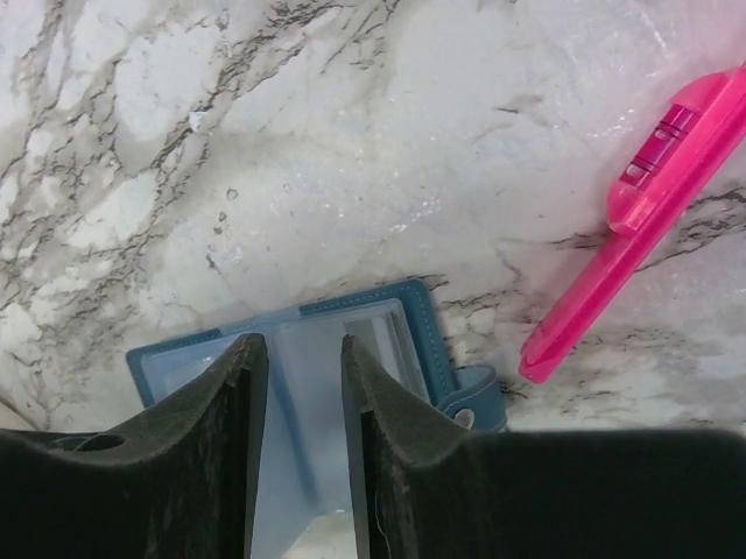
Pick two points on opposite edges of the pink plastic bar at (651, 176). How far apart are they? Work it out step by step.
Actual size ≈ 2.0 cm
Endpoints: (632, 160), (687, 205)
Size in the image = √((687 - 632)² + (205 - 160)²) = 71 px
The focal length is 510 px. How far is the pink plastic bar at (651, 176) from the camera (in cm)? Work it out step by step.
Distance = focal length × actual size / size in the image = 510 × 2.0 / 71 = 14.4 cm
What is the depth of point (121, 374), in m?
0.29
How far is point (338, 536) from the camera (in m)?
0.25
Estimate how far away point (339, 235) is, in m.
0.21
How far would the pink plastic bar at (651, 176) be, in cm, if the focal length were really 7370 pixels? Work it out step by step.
Distance = focal length × actual size / size in the image = 7370 × 2.0 / 71 = 207.6 cm
